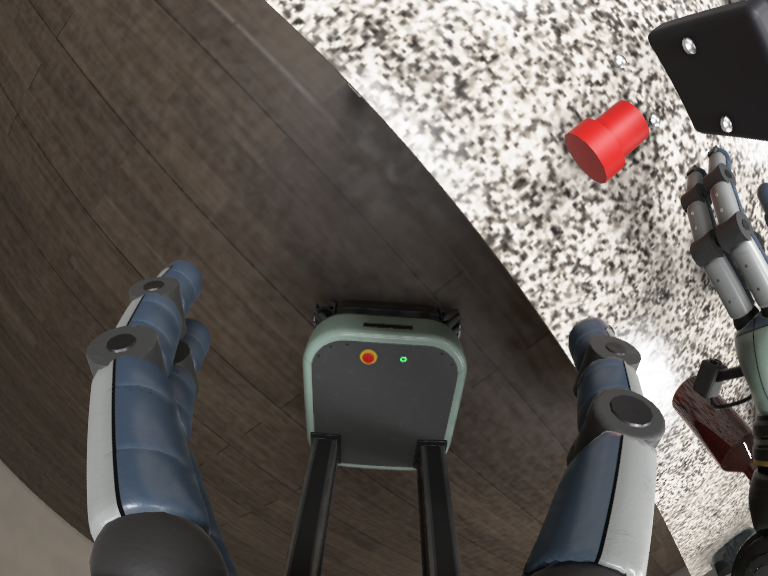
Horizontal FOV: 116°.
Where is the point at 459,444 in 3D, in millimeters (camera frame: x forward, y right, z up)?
(1516, 325, -674)

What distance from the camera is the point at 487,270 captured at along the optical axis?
3.998 feet

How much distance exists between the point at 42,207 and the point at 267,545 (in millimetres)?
2237

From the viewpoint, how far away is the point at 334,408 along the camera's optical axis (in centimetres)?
112.2

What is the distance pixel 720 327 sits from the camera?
0.332m

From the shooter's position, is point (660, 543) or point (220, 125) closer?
point (220, 125)

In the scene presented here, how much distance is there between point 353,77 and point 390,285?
100.1cm

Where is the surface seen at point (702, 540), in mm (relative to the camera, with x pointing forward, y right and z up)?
(566, 814, -645)

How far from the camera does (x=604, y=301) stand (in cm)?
32.1

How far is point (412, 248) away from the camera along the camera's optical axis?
119.6 cm

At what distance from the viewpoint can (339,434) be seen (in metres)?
1.165

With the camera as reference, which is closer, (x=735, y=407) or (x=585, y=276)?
(x=585, y=276)

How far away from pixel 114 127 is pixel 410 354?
1.288 m

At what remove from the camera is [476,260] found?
3.958 feet

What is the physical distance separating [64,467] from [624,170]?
326.0cm

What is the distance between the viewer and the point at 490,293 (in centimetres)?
124.9

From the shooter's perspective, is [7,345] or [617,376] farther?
[7,345]

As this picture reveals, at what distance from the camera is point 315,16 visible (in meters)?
0.237

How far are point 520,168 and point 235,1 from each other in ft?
3.825

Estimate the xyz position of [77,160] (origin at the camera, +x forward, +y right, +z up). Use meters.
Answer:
(1.072, -1.187, 0.494)

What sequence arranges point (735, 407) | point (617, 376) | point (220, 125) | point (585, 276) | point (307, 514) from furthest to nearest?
1. point (220, 125)
2. point (307, 514)
3. point (735, 407)
4. point (585, 276)
5. point (617, 376)

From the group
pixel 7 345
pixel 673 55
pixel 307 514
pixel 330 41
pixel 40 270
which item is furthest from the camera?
pixel 7 345

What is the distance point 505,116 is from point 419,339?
2.660 feet
